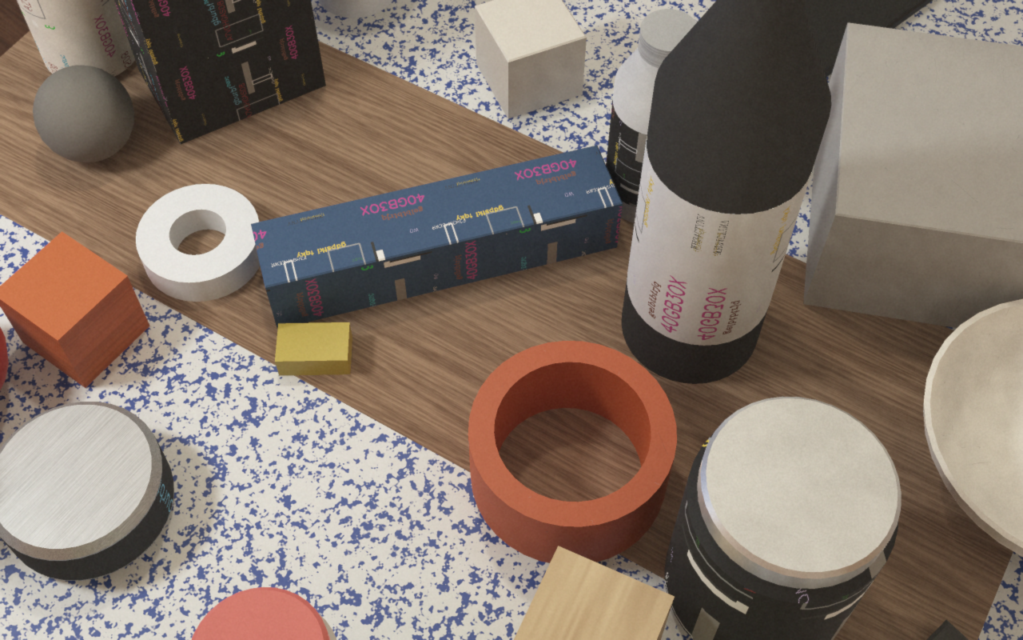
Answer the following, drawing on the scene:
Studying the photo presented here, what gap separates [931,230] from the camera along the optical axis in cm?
62.9

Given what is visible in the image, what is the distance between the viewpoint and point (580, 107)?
30.78 inches

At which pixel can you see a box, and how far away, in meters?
(437,235), 0.675 meters

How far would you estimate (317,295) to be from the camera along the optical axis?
67.7cm

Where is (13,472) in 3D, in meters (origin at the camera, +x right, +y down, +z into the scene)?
(-0.242, 0.074, 0.608)

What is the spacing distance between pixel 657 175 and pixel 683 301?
0.079 meters

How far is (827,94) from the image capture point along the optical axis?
52.9cm

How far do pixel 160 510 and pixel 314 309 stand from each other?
138 millimetres

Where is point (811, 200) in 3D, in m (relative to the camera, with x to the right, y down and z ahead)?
(0.177, -0.071, 0.740)

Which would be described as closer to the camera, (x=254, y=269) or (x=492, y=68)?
(x=254, y=269)

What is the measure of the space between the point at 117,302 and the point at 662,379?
29.2 cm

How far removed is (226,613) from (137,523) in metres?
0.119

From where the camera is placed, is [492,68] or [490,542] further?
[492,68]

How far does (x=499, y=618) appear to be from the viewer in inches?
23.82

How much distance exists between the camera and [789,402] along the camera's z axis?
536 millimetres

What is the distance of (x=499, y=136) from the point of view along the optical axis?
2.522 ft

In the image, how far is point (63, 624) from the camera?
60.3 cm

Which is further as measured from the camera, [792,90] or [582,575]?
[582,575]
